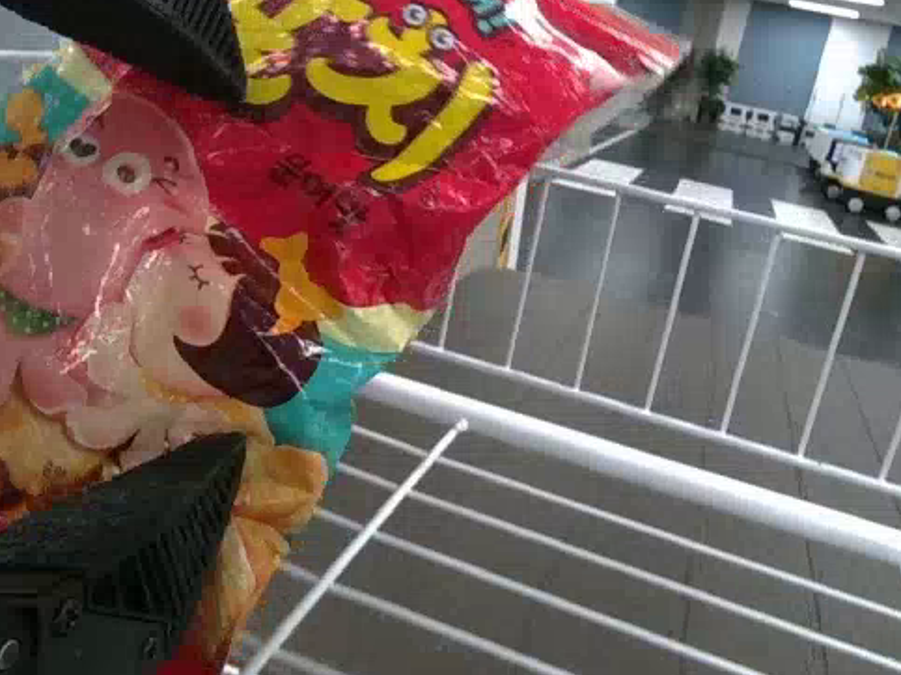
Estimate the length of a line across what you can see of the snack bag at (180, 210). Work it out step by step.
Physical size ≈ 11.7 cm
Edge pixels: (19, 91), (386, 362)
Apparent size = √((386 - 19)² + (362 - 91)²) = 456 px
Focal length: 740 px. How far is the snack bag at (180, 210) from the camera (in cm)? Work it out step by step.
Depth = focal length × physical size / apparent size = 740 × 11.7 / 456 = 19.0 cm
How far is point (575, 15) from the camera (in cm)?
20.6
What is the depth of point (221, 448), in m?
0.166
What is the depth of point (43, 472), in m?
0.169
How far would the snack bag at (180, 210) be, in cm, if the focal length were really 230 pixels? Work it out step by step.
Depth = focal length × physical size / apparent size = 230 × 11.7 / 456 = 5.9 cm
